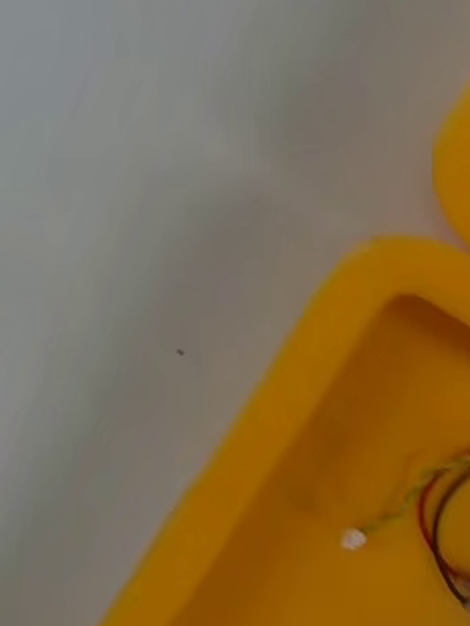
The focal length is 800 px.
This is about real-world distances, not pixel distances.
how far apart the point at (287, 287) and the point at (59, 99)
A rough figure will do. -> A straight line from the point at (287, 287) to the point at (59, 99) would be 4 inches long.
Distance of the point at (418, 604) from the lens? A rough figure will do. -> The point at (418, 604) sits 11 inches from the camera.
How far into the scene is the point at (81, 435), counting from the camera? A rough figure will do. -> Measured from the camera, the point at (81, 435) is 11 inches away.
